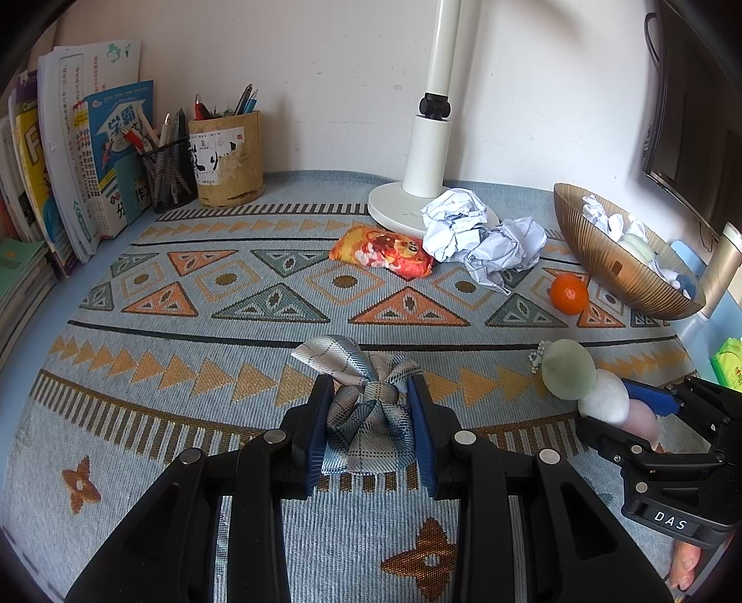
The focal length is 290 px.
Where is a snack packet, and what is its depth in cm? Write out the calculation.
Pixel: (383, 253)
Edge pixels: (339, 239), (432, 263)
Apparent span = √((432 - 339)² + (263 - 239)²) = 96 px
Physical span ≈ 7.9 cm
Depth = focal length × physical span / apparent span = 290 × 7.9 / 96 = 23.9 cm
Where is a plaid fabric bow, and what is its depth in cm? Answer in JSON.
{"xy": [367, 408], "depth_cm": 10.6}
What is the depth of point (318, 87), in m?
0.293
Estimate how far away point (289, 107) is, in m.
0.310
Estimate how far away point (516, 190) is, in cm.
38.8
